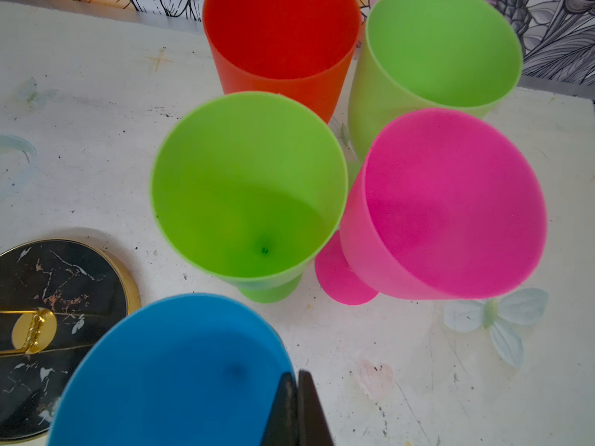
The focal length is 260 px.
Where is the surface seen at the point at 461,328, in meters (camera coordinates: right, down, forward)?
(0.166, 0.100, 0.257)

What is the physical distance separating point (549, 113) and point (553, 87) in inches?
2.69

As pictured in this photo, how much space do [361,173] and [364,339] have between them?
18.7cm

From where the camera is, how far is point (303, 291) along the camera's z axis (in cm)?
25.8

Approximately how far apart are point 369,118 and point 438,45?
0.073 m

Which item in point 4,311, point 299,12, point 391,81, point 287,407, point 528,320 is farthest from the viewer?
point 528,320

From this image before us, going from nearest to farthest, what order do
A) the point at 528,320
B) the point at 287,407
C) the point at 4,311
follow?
1. the point at 287,407
2. the point at 4,311
3. the point at 528,320

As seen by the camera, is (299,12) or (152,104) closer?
(299,12)

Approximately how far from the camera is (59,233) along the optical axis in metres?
0.262

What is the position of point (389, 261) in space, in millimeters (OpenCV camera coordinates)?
(38, 15, 106)

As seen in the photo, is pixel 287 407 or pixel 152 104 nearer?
pixel 287 407

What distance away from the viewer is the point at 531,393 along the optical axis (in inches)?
9.50

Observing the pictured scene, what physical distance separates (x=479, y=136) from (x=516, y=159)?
0.75 inches

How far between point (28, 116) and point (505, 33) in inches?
17.76

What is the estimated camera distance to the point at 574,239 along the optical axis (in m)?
0.297

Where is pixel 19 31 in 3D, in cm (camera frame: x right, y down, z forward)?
(-35.2, -22.8, 34.1)

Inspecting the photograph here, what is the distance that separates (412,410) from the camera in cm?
23.0

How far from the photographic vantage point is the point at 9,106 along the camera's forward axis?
1.003 feet

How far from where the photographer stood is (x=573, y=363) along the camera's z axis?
253 mm

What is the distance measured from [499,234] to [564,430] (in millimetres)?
253

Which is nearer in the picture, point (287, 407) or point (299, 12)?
point (287, 407)

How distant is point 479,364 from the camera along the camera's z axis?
246 millimetres

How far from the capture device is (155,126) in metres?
0.309
